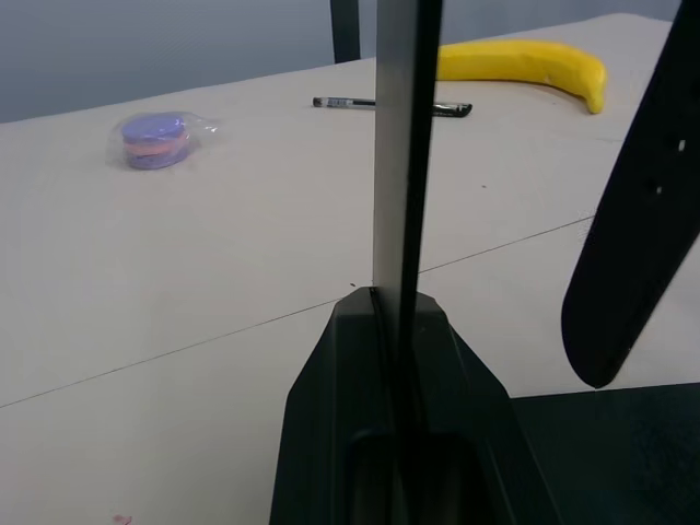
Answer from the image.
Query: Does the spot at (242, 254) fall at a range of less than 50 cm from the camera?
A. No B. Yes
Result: B. Yes
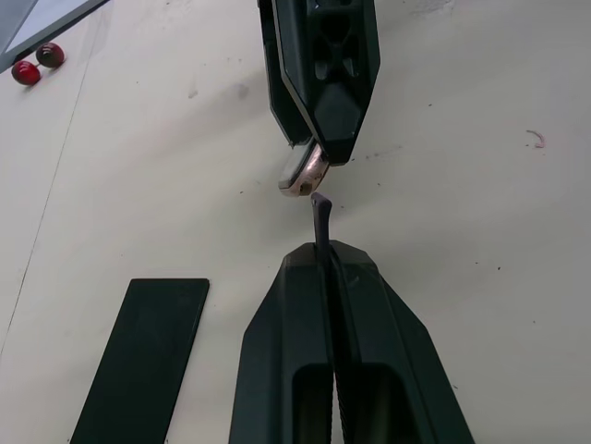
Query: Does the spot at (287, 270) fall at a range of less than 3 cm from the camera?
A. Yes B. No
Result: B. No
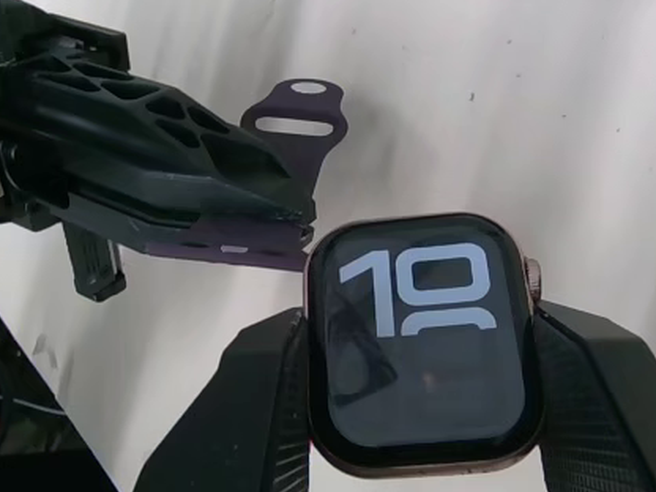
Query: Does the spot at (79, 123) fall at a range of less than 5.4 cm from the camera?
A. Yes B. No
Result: B. No
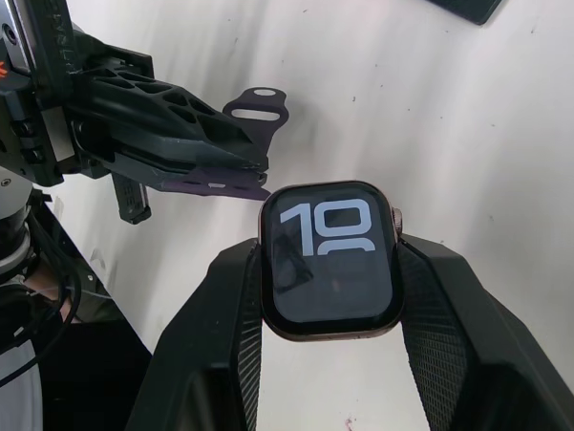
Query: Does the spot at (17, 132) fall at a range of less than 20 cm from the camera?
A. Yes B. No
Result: A. Yes
